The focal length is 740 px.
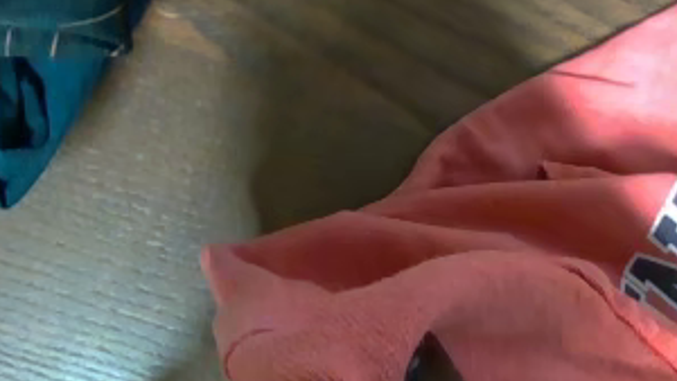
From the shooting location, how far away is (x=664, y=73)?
27.1cm

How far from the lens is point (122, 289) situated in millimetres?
242

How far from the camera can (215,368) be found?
24.5 centimetres

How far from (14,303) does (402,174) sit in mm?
130

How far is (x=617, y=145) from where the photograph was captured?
268 mm

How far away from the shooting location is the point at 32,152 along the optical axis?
190 millimetres

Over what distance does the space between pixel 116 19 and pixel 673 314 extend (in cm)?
20.6

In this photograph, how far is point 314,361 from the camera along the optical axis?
8.3 centimetres

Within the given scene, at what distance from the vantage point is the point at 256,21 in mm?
252

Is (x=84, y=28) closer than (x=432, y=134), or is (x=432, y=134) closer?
(x=84, y=28)

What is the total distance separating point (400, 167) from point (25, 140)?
0.12 meters

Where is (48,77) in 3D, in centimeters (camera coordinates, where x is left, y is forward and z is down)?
(7.6, 19.5, -3.0)

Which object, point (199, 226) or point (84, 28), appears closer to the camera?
point (84, 28)

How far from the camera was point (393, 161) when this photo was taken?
256 mm

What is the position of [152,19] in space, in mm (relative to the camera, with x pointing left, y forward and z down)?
(62, 247, -58)

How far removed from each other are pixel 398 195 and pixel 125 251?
0.295ft

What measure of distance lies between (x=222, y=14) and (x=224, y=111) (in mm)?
34

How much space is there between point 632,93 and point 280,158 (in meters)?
0.14

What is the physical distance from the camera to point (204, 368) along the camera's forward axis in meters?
0.24

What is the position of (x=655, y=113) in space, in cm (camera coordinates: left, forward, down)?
(-12.1, 27.1, -2.9)
